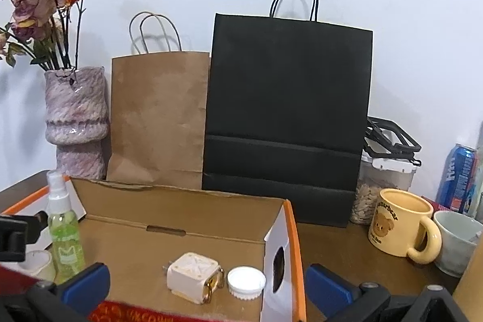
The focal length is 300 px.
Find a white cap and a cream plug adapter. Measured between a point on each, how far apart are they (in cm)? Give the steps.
White cap: at (246, 283), depth ≈ 30.9 cm
Cream plug adapter: at (194, 277), depth ≈ 28.8 cm
Difference in the image plane ≈ 5.6 cm
Depth difference = 30.9 − 28.8 = 2.1 cm
Distance = √(difference in the image plane² + depth difference²) = √(5.6² + 2.1²) = 6.0 cm
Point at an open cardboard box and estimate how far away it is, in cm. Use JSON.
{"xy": [294, 247], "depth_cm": 27.5}
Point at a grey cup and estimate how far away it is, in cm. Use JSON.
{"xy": [460, 241], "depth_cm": 30.0}
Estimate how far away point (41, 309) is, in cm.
7.0
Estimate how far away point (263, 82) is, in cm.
43.3
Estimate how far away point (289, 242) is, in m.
0.304
